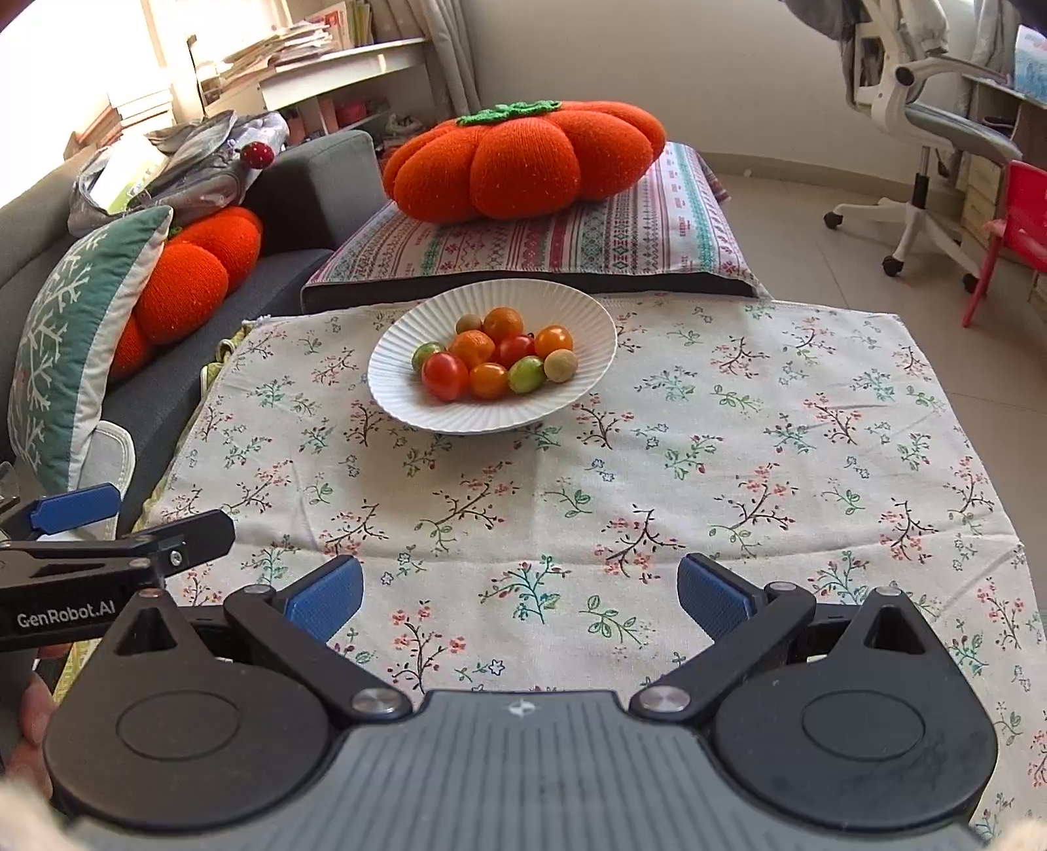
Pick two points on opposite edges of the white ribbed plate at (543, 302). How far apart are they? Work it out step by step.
Real size ~ 21.4 cm
Edge pixels: (369, 386), (615, 325)
Size in the image = sqrt((615 - 369)**2 + (386 - 325)**2) = 253 px
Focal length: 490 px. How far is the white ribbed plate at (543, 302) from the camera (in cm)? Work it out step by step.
Depth = focal length * real size / size in the image = 490 * 21.4 / 253 = 41.4 cm
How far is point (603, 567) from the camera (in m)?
0.298
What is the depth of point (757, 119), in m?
1.516
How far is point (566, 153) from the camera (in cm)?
44.5
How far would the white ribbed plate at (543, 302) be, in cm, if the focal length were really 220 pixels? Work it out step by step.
Depth = focal length * real size / size in the image = 220 * 21.4 / 253 = 18.6 cm
